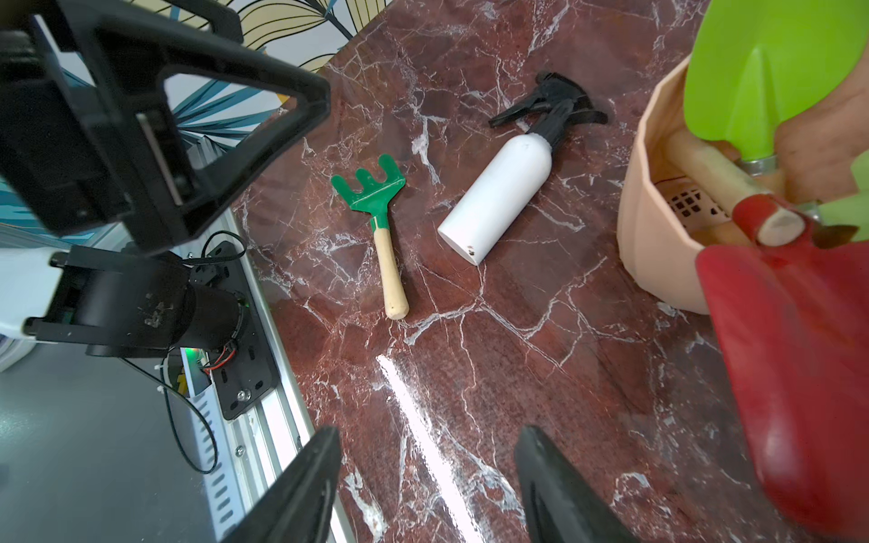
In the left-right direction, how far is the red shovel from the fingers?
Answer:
For the red shovel: 13.6 cm right.
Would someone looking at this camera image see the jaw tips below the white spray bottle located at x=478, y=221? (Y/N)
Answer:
Y.
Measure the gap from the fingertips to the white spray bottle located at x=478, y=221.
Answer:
About 18.8 cm from the white spray bottle.
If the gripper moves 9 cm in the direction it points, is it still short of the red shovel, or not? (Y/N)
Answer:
N
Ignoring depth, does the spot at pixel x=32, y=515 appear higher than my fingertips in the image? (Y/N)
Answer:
N.
